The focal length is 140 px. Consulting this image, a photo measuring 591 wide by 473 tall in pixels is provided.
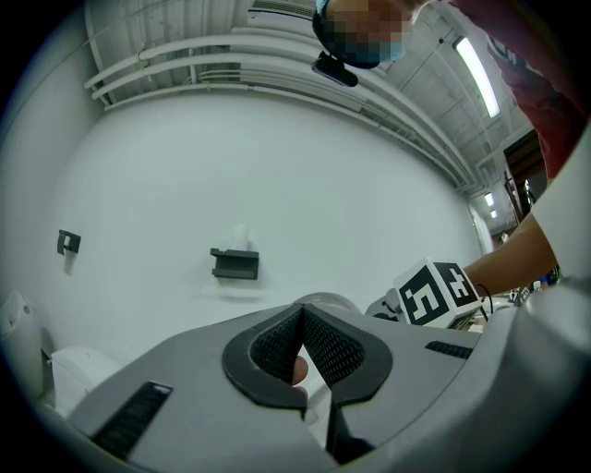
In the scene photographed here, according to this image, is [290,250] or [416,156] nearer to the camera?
[290,250]

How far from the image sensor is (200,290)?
43.4cm

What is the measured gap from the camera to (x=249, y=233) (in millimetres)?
549

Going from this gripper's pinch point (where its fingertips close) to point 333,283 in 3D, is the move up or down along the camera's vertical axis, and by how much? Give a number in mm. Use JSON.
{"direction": "down", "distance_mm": 159}

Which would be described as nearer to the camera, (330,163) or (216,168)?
(216,168)

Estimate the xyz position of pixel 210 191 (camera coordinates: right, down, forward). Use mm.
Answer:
(-392, -193, 553)

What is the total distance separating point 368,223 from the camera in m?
0.741

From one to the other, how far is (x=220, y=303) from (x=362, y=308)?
0.609 meters

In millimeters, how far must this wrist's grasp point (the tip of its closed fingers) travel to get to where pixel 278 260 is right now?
447

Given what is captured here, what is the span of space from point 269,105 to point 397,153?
1359 millimetres

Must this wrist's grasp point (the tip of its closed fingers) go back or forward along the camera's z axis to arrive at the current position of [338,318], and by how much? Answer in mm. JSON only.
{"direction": "back", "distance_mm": 29}

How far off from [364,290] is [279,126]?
3.693 ft

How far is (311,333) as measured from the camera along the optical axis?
0.089m

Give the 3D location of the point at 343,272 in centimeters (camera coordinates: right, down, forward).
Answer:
(20.7, 17.5, 60.3)

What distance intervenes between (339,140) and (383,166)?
43.4cm

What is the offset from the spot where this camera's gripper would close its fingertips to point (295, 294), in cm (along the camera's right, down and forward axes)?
(-1.3, 18.2, 41.4)

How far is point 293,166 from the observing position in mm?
718

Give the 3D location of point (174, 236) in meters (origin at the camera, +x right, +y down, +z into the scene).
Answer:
(-0.498, 0.010, 0.456)

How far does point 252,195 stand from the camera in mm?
603

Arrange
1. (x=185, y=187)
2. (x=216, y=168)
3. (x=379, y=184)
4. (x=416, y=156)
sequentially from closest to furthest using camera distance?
(x=185, y=187)
(x=216, y=168)
(x=379, y=184)
(x=416, y=156)

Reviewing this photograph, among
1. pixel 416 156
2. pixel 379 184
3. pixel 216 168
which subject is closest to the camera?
pixel 216 168

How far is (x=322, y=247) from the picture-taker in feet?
2.021

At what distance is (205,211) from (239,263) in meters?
0.273

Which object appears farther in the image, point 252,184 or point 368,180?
point 368,180

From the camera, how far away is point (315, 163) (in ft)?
2.535

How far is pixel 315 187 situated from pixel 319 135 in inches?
20.09

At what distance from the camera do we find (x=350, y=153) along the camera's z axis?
2.987 feet
